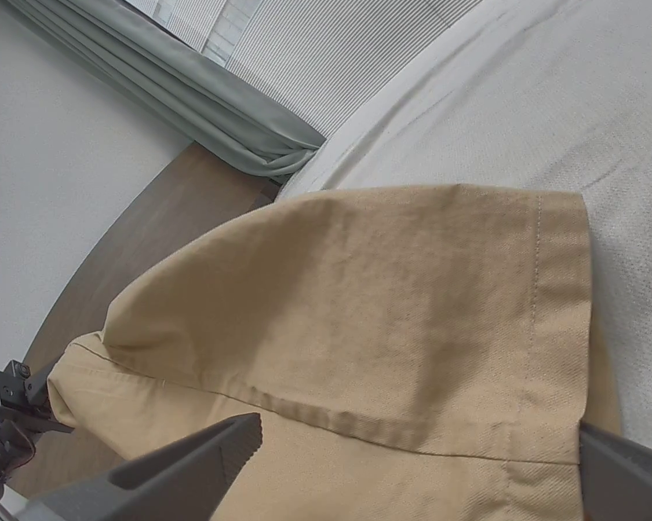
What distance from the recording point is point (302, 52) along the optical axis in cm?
110.1

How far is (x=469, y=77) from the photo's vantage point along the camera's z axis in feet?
1.058

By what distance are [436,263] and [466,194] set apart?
3.0 centimetres

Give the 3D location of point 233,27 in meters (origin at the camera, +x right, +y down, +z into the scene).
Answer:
(-0.437, -0.962, 1.088)

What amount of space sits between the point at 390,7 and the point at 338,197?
116.7 cm

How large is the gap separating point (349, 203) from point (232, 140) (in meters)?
1.281

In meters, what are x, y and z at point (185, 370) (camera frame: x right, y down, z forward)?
(-0.099, 0.074, 0.199)

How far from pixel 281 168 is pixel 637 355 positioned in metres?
1.348

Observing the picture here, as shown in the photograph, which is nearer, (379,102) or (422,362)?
(422,362)

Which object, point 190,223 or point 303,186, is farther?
point 190,223

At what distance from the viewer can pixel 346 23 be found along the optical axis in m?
0.968

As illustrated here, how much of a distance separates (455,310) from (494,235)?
31 mm

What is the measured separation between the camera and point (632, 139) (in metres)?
0.091

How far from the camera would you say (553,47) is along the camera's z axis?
0.193 meters

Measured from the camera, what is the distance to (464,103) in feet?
0.931

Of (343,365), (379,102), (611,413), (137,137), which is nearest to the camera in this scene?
(611,413)

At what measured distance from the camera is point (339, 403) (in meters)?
0.117

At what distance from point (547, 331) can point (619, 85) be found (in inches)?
6.80

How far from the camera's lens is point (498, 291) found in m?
0.090

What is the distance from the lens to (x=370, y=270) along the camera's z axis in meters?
0.124

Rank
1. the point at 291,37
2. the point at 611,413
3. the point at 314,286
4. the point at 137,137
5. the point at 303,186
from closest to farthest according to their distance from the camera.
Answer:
1. the point at 611,413
2. the point at 314,286
3. the point at 303,186
4. the point at 291,37
5. the point at 137,137

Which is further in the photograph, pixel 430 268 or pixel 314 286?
pixel 314 286

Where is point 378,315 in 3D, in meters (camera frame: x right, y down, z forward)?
(0.020, 0.022, 0.117)
